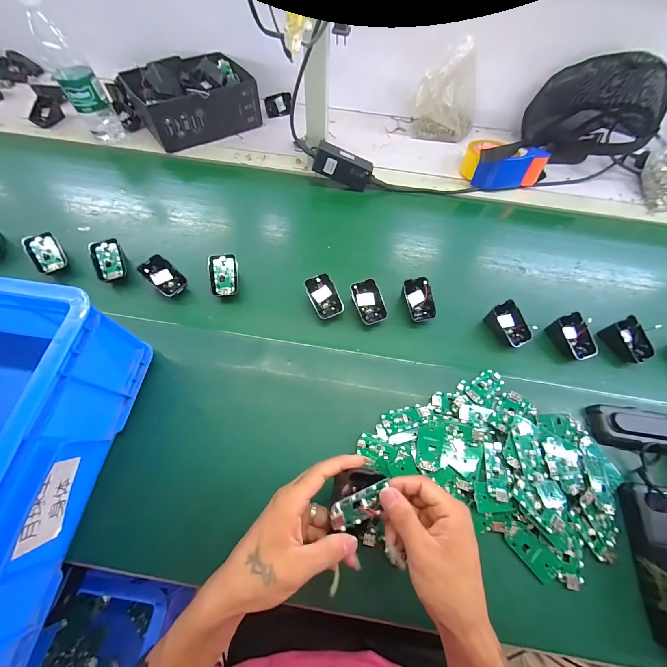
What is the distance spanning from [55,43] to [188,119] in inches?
9.09

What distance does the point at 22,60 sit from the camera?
78.9cm

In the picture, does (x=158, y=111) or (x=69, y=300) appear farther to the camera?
(x=158, y=111)

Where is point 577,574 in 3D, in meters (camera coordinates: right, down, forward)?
(0.276, 0.273, 0.331)

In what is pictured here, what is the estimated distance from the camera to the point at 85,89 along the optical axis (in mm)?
580

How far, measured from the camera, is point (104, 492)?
1.169 ft

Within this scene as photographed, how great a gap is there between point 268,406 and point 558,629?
15.93 inches

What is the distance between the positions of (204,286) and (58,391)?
25.8cm

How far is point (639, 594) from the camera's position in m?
0.330

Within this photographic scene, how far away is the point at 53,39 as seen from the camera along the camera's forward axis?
531 millimetres

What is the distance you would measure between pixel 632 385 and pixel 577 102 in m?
0.624

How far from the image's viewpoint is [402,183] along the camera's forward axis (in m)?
0.618

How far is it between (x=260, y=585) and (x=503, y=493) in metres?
0.280

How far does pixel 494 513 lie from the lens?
0.346 meters

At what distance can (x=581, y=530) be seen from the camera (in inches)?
13.57

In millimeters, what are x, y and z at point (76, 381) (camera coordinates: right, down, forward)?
(-261, 49, 298)

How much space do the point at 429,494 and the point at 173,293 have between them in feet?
1.475

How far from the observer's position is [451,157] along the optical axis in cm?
68.4

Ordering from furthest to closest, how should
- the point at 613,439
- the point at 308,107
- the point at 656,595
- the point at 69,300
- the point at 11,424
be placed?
the point at 308,107, the point at 613,439, the point at 656,595, the point at 69,300, the point at 11,424

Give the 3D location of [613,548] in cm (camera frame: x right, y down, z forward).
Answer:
(32.9, 25.3, 34.3)

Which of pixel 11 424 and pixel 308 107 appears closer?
pixel 11 424

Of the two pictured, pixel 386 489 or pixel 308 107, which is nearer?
pixel 386 489

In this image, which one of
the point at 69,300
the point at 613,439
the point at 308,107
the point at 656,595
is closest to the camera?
the point at 69,300
